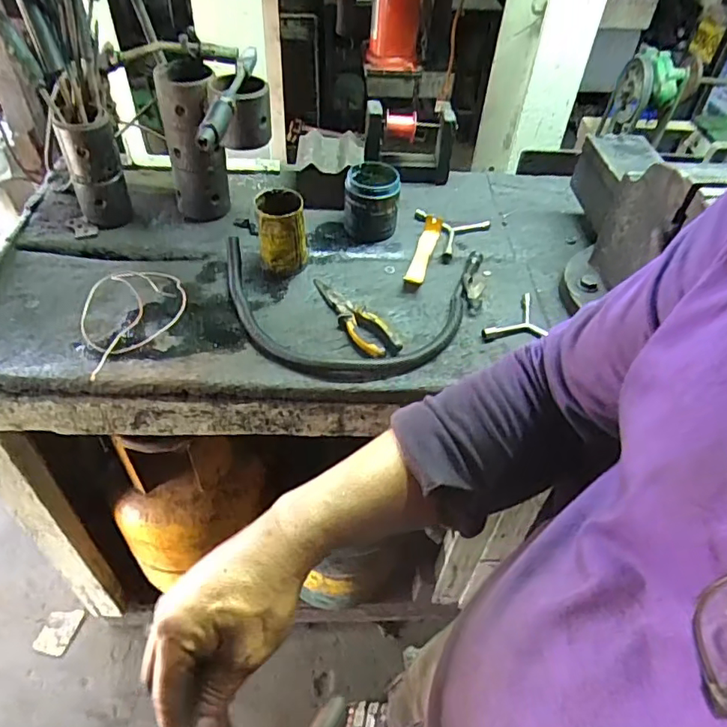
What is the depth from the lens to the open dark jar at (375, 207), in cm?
93.7
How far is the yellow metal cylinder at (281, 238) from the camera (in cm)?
84.8
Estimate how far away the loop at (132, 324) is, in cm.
79.7
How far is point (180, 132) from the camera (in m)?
0.853
